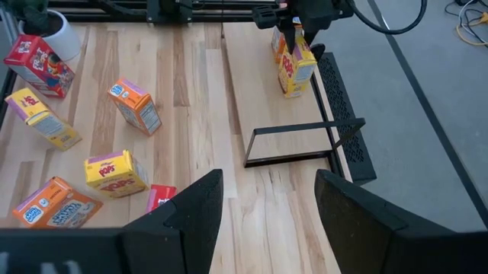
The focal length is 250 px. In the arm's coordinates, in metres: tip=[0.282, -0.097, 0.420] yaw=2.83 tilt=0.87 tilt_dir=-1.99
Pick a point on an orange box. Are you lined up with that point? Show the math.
Orange box: at (133, 100)
Going straight down, the gripper lands at: (224, 253)
Gap right in the image ≈ -0.189 m
Gap up in the image ≈ 0.249 m
Image right, in the arm's axes = (cos(yaw), sin(yaw)) = (cos(2.83), sin(2.83)) = (-0.952, 0.307)
Image up, in the arm's axes = (-sin(yaw), cos(yaw)) = (-0.307, -0.952)
Move = gap right · image right + gap up · image up = -0.189 · (-0.952, 0.307) + 0.249 · (-0.307, -0.952) = (0.103, -0.295) m
Target = tip + move = (0.282, -0.097) + (0.103, -0.295) = (0.385, -0.392) m
Distance to move = √(0.103² + (-0.295)²) = 0.312 m
Lined up (within 0.02 m)? 0.312 ≥ 0.02, so no
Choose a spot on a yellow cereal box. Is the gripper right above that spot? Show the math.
Yellow cereal box: at (297, 64)
Going straight down, the gripper lands at: (224, 253)
Gap right in the image ≈ 0.124 m
Gap up in the image ≈ 0.342 m
Image right, in the arm's axes = (cos(yaw), sin(yaw)) = (cos(2.83), sin(2.83)) = (-0.952, 0.307)
Image up, in the arm's axes = (-sin(yaw), cos(yaw)) = (-0.307, -0.952)
Move = gap right · image right + gap up · image up = 0.124 · (-0.952, 0.307) + 0.342 · (-0.307, -0.952) = (-0.223, -0.288) m
Target = tip + move = (0.282, -0.097) + (-0.223, -0.288) = (0.059, -0.385) m
Distance to move = √((-0.223)² + (-0.288)²) = 0.364 m
Lined up (within 0.02 m)? 0.364 ≥ 0.02, so no
